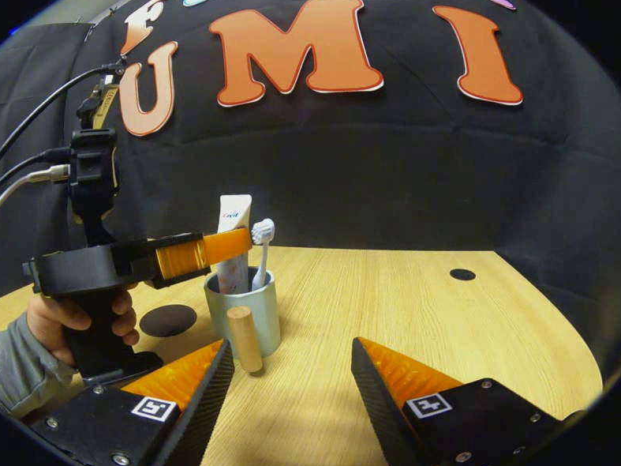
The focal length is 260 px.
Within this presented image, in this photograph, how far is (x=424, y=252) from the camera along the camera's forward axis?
20.95 inches

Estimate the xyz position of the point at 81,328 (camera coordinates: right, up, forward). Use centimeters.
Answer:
(-14.8, -7.2, 10.2)

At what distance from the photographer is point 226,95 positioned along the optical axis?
473mm

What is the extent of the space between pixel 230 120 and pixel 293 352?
53.3 cm

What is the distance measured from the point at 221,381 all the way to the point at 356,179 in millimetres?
479

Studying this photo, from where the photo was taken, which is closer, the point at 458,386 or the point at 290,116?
the point at 458,386

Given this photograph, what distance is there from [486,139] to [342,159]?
31.8cm

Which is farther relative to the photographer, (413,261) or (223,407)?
(413,261)

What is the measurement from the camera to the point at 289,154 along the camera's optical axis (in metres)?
0.517

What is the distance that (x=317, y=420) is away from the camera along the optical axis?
16.2 cm

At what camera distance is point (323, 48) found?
377mm

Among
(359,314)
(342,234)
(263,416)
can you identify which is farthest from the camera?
(342,234)

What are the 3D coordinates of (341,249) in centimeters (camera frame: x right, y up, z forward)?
(7.3, -4.5, 59.0)

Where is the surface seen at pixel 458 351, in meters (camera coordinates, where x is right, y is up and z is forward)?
(0.177, -0.152, 0.227)

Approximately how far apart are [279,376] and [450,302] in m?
0.274

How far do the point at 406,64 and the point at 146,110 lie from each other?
0.676 metres

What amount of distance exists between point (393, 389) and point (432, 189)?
48.1cm

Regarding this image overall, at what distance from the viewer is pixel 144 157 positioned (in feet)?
1.981

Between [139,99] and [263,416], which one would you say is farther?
[139,99]

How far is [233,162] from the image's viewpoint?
0.555m

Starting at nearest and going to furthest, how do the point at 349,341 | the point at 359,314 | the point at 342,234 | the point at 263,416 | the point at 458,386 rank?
1. the point at 458,386
2. the point at 263,416
3. the point at 349,341
4. the point at 359,314
5. the point at 342,234

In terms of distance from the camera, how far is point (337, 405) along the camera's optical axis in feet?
0.589

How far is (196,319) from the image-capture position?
12.80 inches
